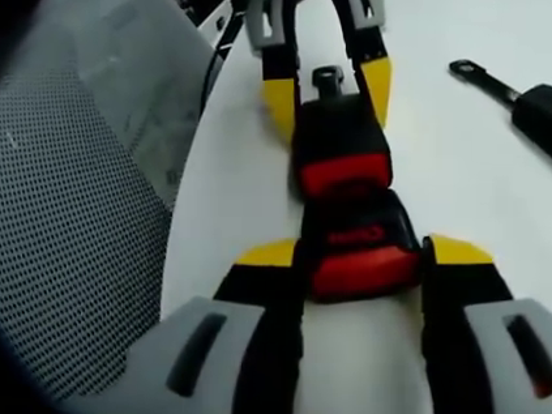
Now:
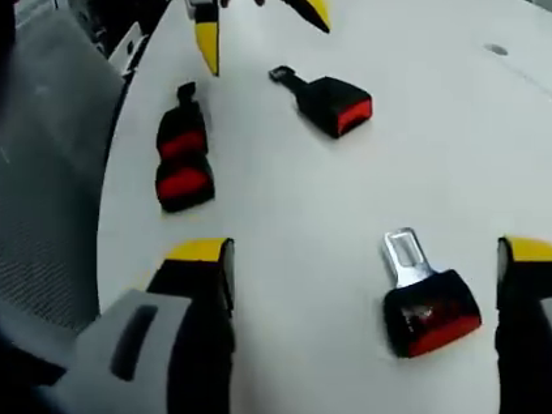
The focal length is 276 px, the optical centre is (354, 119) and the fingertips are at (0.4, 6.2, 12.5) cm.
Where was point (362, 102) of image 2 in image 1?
out of view
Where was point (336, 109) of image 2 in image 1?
out of view
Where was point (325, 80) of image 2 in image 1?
[545, 89]
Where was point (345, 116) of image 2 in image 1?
out of view
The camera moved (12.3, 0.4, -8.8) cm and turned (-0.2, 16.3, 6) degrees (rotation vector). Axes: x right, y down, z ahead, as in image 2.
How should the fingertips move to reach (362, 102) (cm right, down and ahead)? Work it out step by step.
In image 1: out of view, so can't triangulate
Estimated depth ≈ 25.7 cm
Right of the camera = (x - centre x) · depth / focal length = (362 - 354) · 25.7 / 276 = 0.7 cm
Down from the camera = (y - centre y) · depth / focal length = (102 - 119) · 25.7 / 276 = -1.6 cm
Offset = (right, down, depth) - fingertips = (0.7, -1.6, 25.7) - (0.4, 6.2, 12.5) = (0.3, -7.8, 13.2) cm
Between the fingers? no
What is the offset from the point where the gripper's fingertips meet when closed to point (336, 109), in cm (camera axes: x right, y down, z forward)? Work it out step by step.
In image 1: out of view, so can't triangulate
Estimated depth ≈ 24.7 cm
Right of the camera = (x - centre x) · depth / focal length = (336 - 354) · 24.7 / 276 = -1.6 cm
Down from the camera = (y - centre y) · depth / focal length = (109 - 119) · 24.7 / 276 = -0.9 cm
Offset = (right, down, depth) - fingertips = (-1.6, -0.9, 24.7) - (0.4, 6.2, 12.5) = (-2.0, -7.1, 12.2) cm
Between the fingers? no
